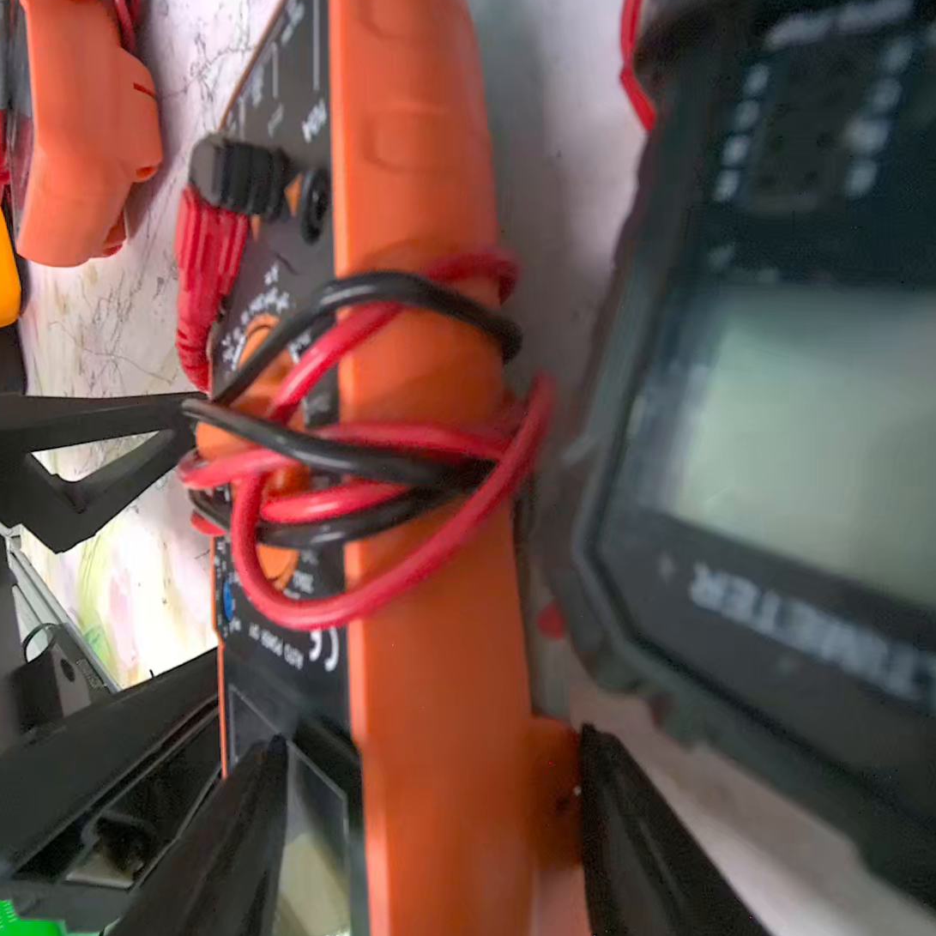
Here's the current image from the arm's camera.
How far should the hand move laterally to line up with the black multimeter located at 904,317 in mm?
Right by 31 millimetres
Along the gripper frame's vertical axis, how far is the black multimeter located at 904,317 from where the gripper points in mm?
Up by 78 millimetres
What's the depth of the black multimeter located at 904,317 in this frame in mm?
37 millimetres
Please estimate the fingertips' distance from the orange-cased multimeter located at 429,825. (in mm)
26 millimetres
